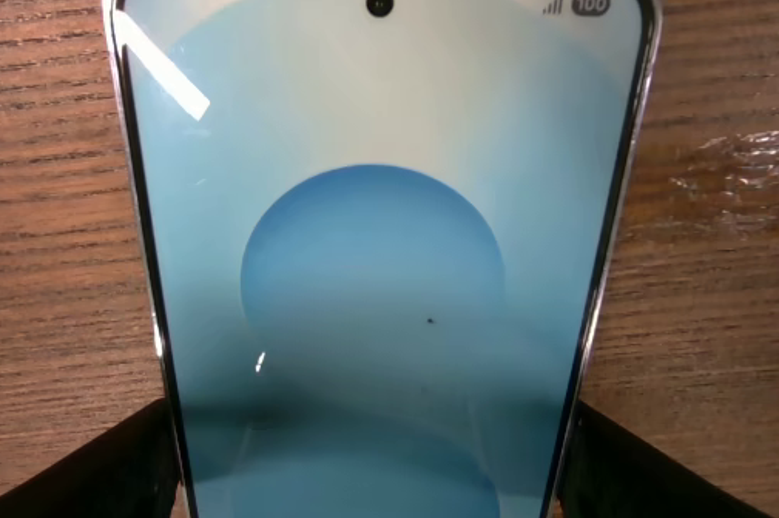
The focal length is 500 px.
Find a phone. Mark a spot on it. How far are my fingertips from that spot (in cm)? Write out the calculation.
Where the fingertips would meet: at (367, 425), depth ≈ 9.5 cm
Phone: at (380, 116), depth ≈ 6.9 cm
Ahead = object depth - fingertip depth = 6.9 - 9.5 = -2.6 cm
Right of the fingertips ≈ 0.2 cm
Down from the fingertips ≈ -5.2 cm
Total distance = sqrt(ahead^2 + right^2 + down^2) = sqrt((-2.6)^2 + 0.2^2 + (-5.2)^2) = 5.8 cm
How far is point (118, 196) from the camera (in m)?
0.081
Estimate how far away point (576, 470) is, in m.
0.087
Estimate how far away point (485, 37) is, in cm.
6.6
